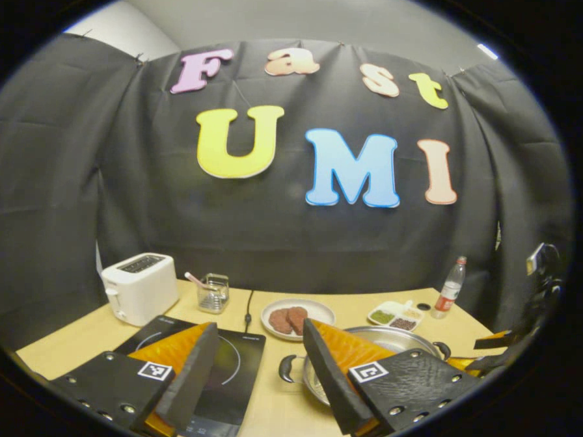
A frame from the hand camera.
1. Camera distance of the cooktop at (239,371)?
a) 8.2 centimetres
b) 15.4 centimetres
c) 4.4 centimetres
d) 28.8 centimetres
d
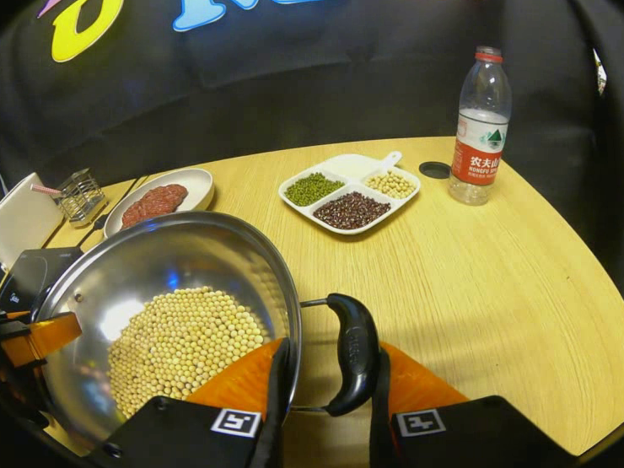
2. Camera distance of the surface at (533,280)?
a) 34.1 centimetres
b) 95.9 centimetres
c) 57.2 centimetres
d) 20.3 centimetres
d
